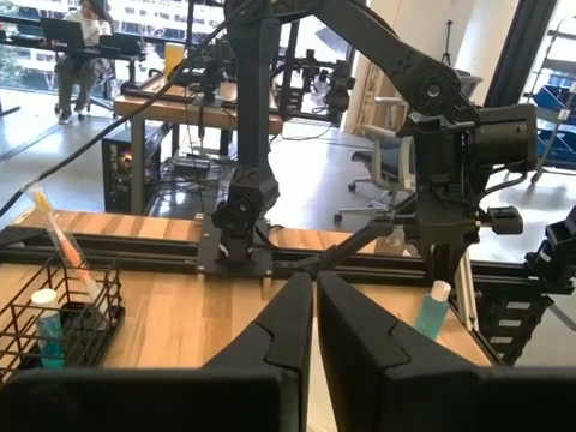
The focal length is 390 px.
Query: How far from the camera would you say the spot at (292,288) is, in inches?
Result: ~3.6 in
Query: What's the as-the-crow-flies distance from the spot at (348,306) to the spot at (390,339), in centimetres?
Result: ~1.5 cm
